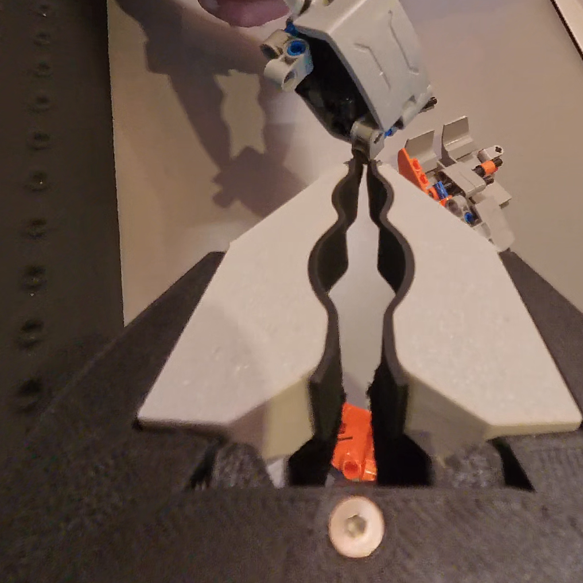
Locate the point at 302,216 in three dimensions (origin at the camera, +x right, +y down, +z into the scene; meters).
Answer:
(0.003, -0.019, 0.105)

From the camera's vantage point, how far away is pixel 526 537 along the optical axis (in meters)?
0.051

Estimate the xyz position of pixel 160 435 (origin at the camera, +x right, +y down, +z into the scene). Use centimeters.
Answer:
(-1.7, 1.8, 7.0)

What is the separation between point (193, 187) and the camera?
0.235 metres

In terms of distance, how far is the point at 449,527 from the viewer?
2.09 inches

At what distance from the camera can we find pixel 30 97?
21.9 cm

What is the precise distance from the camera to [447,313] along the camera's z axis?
7.9cm

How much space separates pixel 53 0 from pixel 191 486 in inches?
10.85

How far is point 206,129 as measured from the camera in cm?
24.8

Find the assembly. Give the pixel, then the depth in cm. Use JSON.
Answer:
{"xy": [365, 51], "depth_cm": 11.0}

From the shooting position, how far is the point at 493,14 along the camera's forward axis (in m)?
0.314

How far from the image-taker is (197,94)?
10.02 inches
